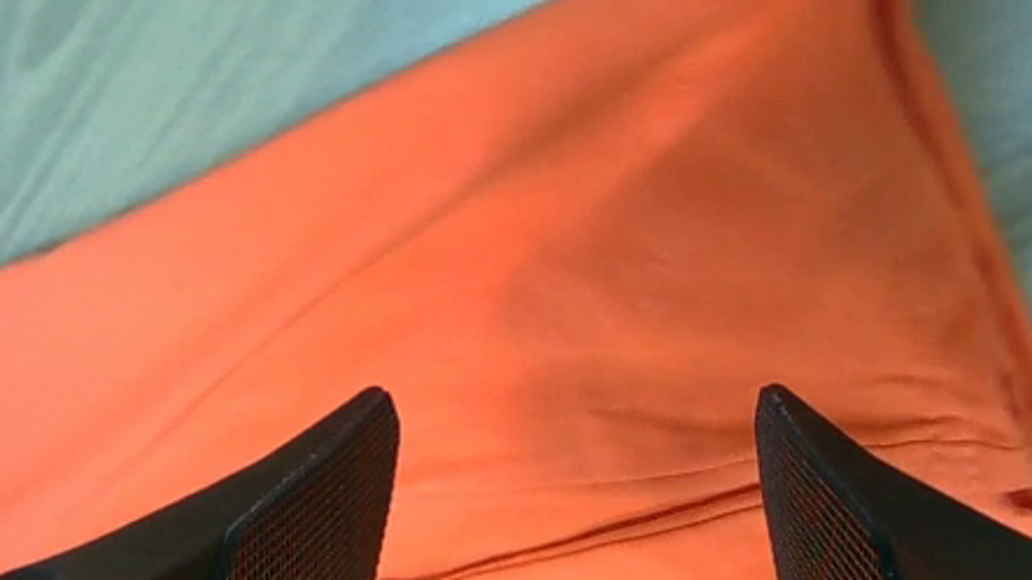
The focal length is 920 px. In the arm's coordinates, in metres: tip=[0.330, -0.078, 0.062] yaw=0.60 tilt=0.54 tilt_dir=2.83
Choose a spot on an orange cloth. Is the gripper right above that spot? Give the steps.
Orange cloth: at (686, 187)
Spot straight below the gripper: (650, 294)
Gap right in the picture ≈ 0.007 m
Gap up in the picture ≈ 0.024 m
Picture right, in the arm's axes = (cos(yaw), sin(yaw)) = (cos(0.60), sin(0.60)) = (0.825, 0.565)
Picture up, in the arm's axes = (-sin(yaw), cos(yaw)) = (-0.565, 0.825)
Move = gap right × picture right + gap up × picture up = 0.007 × (0.825, 0.565) + 0.024 × (-0.565, 0.825) = (-0.008, 0.024) m
New position = tip + move = (0.330, -0.078) + (-0.008, 0.024) = (0.322, -0.054) m
Distance to move = √((-0.008)² + 0.024²) = 0.025 m
Lined up (within 0.02 m)? 0.025 ≥ 0.02, so no
